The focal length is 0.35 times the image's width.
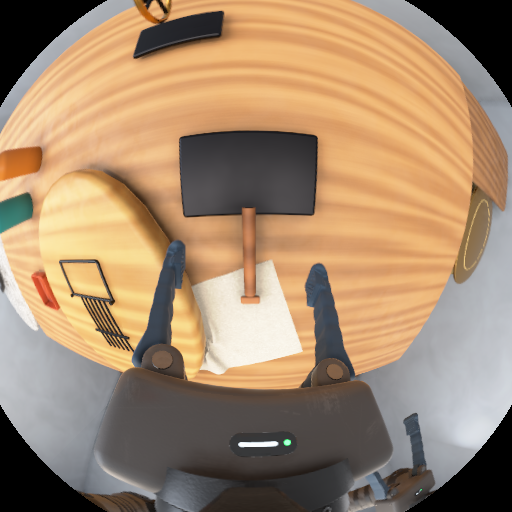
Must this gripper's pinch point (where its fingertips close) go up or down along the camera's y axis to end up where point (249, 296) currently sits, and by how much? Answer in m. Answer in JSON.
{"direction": "down", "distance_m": 0.046}

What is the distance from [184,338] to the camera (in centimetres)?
24.5

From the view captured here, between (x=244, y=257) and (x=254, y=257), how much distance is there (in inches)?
0.48

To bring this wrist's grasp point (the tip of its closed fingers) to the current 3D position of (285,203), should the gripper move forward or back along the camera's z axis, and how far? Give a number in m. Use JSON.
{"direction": "forward", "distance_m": 0.020}

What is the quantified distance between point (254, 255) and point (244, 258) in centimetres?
1.3

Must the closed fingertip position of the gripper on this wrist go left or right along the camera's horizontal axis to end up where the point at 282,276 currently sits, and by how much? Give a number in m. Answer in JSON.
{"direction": "right", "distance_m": 0.046}

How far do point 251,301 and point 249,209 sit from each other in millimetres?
130

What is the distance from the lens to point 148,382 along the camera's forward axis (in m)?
0.039

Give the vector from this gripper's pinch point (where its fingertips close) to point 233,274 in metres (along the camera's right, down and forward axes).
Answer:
(-0.024, 0.017, 0.071)

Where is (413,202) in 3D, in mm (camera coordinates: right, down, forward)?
(266, -90, 208)

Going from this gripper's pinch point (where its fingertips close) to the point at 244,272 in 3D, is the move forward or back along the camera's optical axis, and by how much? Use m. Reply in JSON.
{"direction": "forward", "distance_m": 0.053}

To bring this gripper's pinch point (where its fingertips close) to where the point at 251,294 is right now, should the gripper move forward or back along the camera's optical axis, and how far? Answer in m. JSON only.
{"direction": "forward", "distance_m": 0.064}

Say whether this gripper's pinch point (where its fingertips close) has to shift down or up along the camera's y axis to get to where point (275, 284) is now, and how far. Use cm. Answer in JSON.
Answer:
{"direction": "down", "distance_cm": 3.3}

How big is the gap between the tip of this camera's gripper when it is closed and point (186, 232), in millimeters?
104

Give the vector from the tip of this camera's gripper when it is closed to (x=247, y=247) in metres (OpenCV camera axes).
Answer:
(-0.002, -0.019, 0.034)

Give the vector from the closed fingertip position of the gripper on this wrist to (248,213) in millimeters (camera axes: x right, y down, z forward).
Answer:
(-1, -56, 17)

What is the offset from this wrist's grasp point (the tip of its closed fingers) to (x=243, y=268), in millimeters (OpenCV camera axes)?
(-9, 7, 55)

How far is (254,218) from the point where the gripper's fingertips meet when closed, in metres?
0.057

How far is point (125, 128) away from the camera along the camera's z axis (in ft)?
0.497

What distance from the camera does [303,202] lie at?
0.196m
